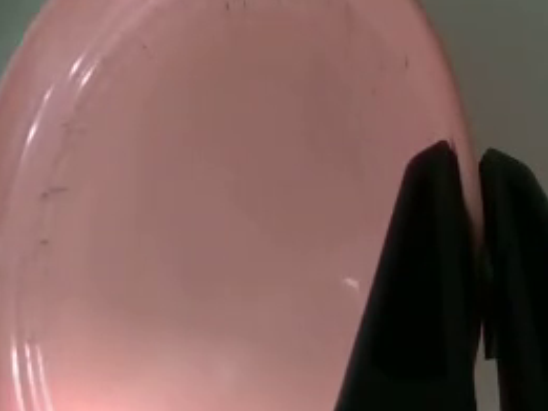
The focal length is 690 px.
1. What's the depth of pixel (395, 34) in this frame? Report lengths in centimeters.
13.3 centimeters
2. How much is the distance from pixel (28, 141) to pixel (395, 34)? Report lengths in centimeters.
11.2 centimeters
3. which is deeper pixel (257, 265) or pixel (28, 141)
Pixel (28, 141)
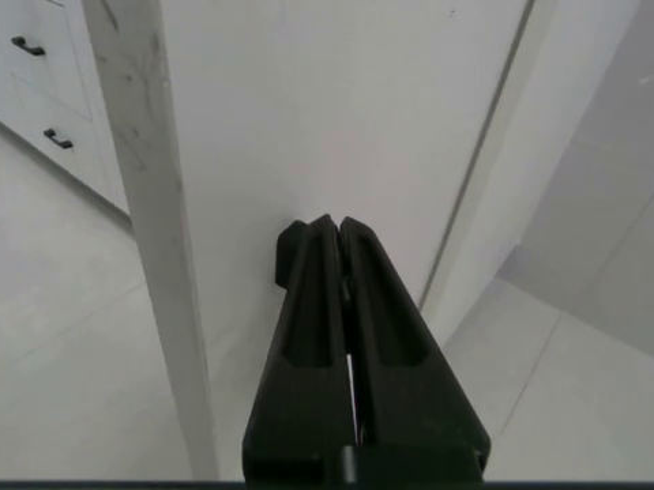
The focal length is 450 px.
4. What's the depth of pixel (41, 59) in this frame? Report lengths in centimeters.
94.7 centimeters
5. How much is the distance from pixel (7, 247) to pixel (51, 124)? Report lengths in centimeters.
33.6 centimeters
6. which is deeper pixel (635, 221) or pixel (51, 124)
Pixel (51, 124)
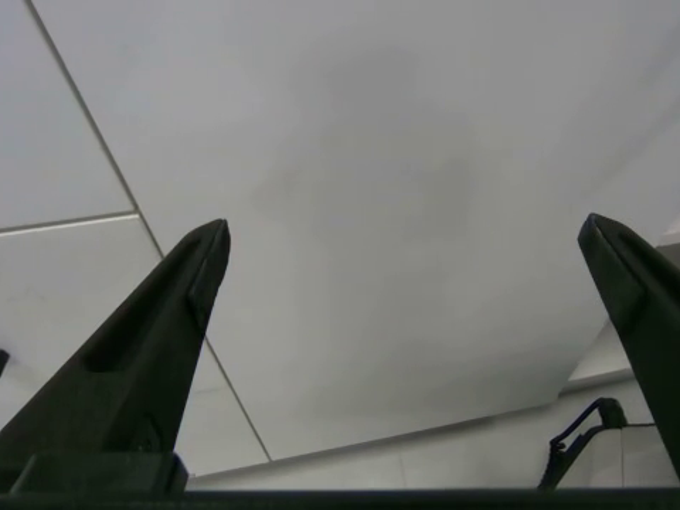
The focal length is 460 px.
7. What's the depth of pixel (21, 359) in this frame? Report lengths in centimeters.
30.0 centimeters
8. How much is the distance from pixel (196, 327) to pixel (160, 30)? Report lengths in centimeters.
11.9 centimeters
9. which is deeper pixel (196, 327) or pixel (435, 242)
Pixel (435, 242)
